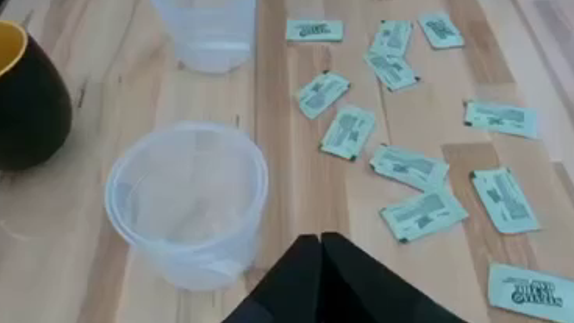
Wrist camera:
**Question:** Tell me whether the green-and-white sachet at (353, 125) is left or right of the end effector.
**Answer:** Right

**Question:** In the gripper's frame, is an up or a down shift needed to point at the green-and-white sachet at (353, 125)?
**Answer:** Down

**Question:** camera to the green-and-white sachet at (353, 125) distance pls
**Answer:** Approximately 46.8 centimeters

